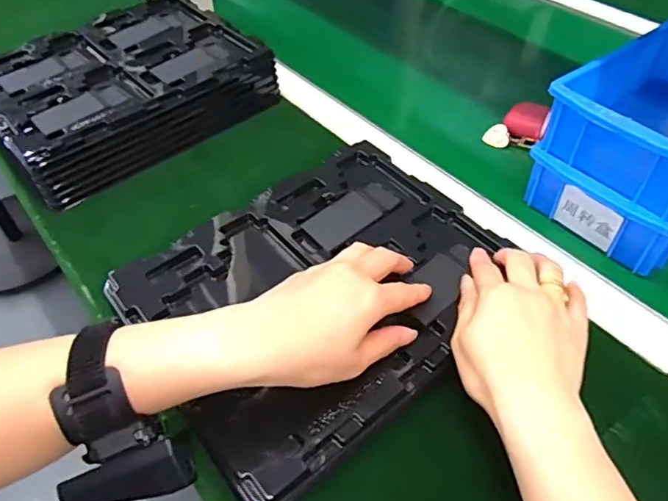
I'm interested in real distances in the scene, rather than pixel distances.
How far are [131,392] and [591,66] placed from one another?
1.389 feet

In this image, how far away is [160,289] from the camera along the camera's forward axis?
0.41 meters

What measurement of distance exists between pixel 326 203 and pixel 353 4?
28.33 inches

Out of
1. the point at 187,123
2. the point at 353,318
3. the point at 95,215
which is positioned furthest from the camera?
the point at 187,123

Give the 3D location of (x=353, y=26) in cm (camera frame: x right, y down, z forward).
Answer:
(3.6, -44.4, 106.2)

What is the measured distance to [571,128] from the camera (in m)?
0.43

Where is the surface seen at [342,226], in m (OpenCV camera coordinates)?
(0.006, -0.020, 0.456)

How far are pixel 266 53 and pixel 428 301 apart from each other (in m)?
0.33

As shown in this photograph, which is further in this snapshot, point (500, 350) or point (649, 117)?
point (649, 117)

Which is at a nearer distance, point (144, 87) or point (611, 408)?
point (611, 408)

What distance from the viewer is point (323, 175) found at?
0.49 m

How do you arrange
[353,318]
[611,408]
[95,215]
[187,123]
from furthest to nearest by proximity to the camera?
[187,123] > [95,215] > [611,408] > [353,318]

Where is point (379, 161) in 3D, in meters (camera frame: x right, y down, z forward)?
(0.042, -0.084, 0.510)

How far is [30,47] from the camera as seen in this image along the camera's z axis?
572 millimetres

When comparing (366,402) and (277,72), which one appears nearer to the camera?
(366,402)

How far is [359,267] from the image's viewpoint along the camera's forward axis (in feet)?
1.16

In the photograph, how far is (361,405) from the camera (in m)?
0.35

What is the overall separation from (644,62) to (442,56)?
566 mm

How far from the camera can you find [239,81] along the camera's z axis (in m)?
0.57

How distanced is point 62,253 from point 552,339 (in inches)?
15.51

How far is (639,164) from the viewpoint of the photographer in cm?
40.2

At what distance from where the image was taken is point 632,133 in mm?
396

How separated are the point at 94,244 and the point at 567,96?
1.353 feet
